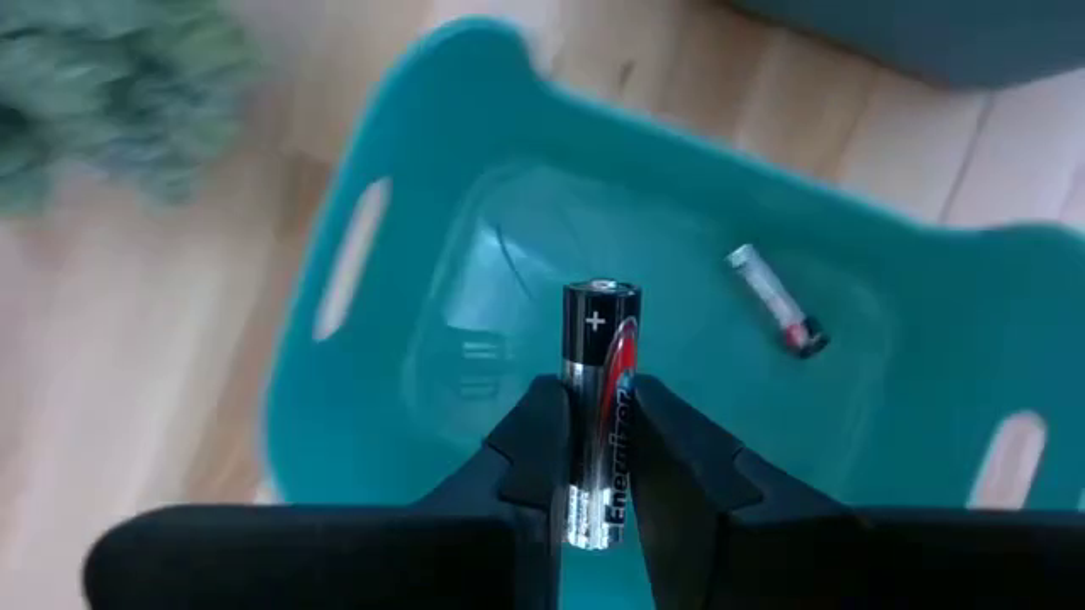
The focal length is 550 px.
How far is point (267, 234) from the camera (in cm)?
20.8
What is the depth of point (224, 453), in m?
0.210
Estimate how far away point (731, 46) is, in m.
0.205
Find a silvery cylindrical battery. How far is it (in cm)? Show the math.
Pixel: (600, 324)
Edge pixels: (601, 280), (601, 548)
Size in the image = 548 - 280 = 268 px
Actual size: about 4.9 cm
Distance from the camera = focal length * actual size / size in the image = 550 * 4.9 / 268 = 10.1 cm
